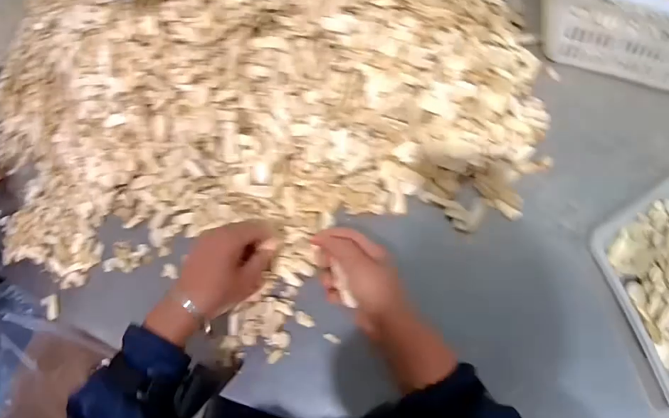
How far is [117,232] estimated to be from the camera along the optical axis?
58.5 centimetres

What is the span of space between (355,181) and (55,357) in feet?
2.23

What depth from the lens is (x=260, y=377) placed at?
0.47 metres

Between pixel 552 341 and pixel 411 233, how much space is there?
0.21m

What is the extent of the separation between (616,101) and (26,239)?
96.7 cm

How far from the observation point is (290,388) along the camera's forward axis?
1.488 ft

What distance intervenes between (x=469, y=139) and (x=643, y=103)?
30.5 cm

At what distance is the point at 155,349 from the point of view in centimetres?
35.6

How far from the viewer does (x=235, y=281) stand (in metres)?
0.42

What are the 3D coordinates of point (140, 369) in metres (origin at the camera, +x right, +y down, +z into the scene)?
(-0.177, 0.155, 0.358)

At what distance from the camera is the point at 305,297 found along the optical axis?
1.635 feet

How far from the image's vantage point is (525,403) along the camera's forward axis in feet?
1.34

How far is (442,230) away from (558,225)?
14.0cm

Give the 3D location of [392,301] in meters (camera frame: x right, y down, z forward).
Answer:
(0.052, 0.086, 0.394)

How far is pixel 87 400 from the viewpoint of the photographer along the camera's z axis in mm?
346

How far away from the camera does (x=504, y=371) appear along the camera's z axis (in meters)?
0.42

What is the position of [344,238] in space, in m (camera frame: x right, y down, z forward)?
(0.010, 0.031, 0.451)

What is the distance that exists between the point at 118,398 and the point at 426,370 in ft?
0.93
